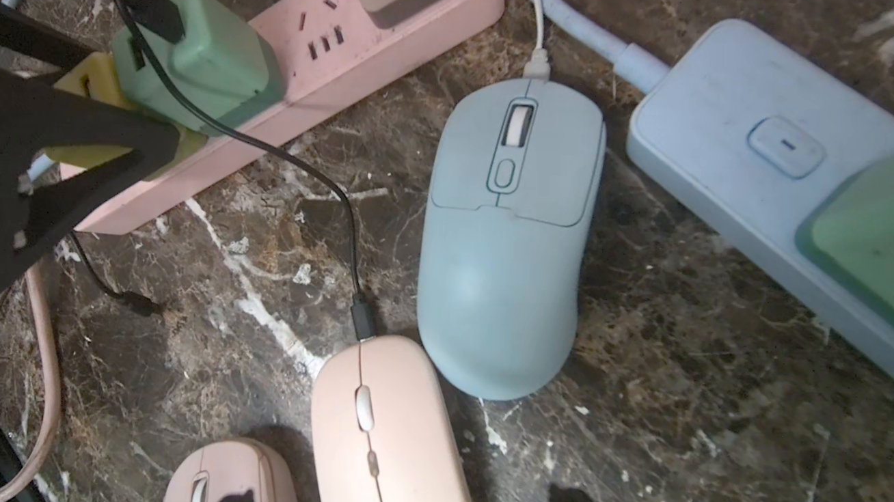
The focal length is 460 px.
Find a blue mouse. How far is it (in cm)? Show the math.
Position in the image: (512, 246)
Opposite edges: (424, 217), (585, 244)
Size in pixels = sqrt((585 - 424)**2 + (244 - 217)**2) = 163 px
Real size ~ 5.4 cm
Depth = focal length * real size / size in pixels = 460 * 5.4 / 163 = 15.2 cm
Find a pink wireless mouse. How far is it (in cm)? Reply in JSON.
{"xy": [403, 486], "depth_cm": 16.3}
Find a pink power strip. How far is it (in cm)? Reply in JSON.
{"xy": [387, 39], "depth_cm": 18.0}
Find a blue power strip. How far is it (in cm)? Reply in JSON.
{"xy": [743, 147], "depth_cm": 13.5}
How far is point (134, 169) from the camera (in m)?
0.174
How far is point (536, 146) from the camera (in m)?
0.153
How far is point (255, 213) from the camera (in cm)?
22.7
